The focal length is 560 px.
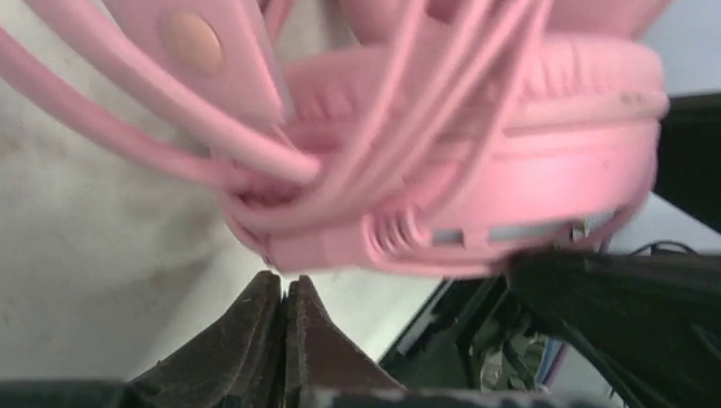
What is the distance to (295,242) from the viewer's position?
4.52 inches

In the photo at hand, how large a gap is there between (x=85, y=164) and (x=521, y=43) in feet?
0.33

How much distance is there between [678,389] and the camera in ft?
0.43

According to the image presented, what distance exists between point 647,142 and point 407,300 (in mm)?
159

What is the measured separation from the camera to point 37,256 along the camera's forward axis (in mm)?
122

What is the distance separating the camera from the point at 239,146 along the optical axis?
0.09m

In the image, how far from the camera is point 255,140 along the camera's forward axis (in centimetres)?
9.3

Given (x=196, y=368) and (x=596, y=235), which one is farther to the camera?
(x=596, y=235)

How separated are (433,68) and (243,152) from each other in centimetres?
3.5

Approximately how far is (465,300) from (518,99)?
23.0cm

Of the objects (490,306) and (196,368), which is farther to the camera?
(490,306)

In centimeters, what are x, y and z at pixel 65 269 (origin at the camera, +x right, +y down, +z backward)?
(-7.1, 1.6, -12.8)

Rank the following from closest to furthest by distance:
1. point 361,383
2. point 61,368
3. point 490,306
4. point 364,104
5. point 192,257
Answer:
point 361,383
point 364,104
point 61,368
point 192,257
point 490,306

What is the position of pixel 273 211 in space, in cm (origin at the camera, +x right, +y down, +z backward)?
(-1.7, 0.1, -11.0)

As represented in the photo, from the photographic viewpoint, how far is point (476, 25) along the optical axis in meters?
0.10

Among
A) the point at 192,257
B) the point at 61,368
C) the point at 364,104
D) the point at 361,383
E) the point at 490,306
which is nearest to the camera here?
the point at 361,383

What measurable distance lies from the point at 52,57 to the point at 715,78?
1.969 ft

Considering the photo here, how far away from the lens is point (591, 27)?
0.463 feet

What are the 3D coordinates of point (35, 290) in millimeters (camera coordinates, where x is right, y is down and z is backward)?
(-75, 20, -123)

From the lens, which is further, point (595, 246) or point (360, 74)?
point (595, 246)

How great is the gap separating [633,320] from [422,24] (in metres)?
0.08

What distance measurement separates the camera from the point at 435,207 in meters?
0.11

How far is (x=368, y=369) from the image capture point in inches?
3.35
